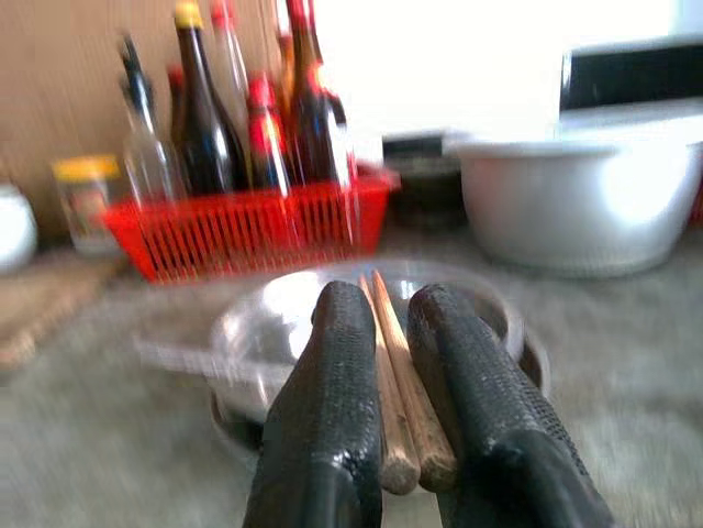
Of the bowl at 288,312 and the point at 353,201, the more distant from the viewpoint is the point at 353,201.
